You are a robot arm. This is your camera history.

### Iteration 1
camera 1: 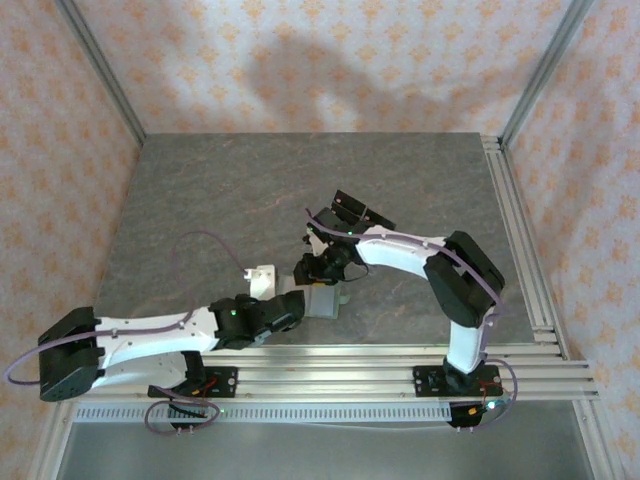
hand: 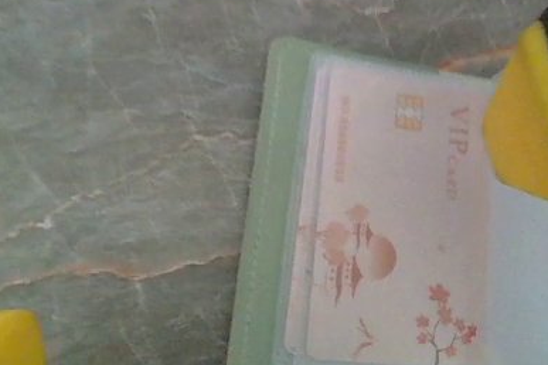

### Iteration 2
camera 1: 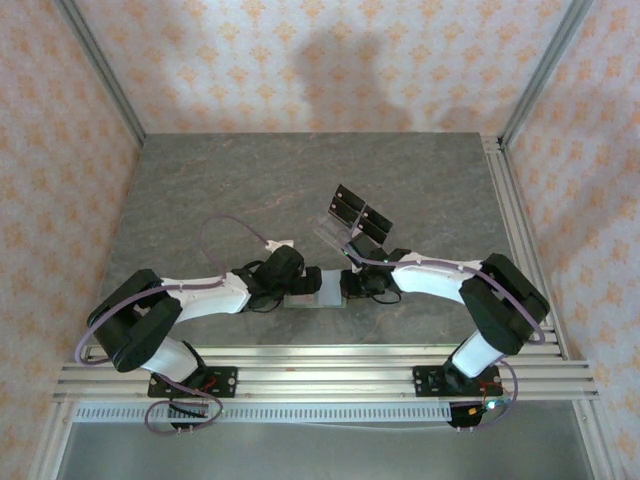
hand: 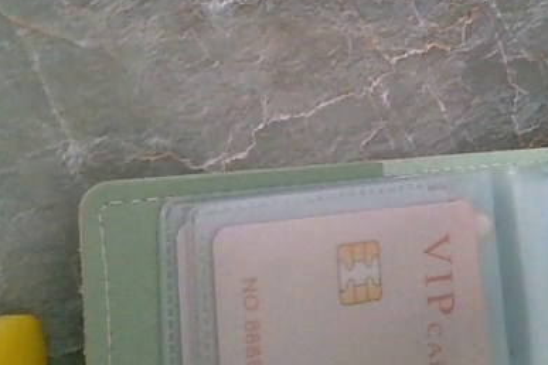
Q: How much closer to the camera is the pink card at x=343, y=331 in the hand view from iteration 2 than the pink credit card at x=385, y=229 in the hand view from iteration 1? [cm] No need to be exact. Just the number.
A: 7
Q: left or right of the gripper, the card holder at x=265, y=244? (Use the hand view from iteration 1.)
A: left
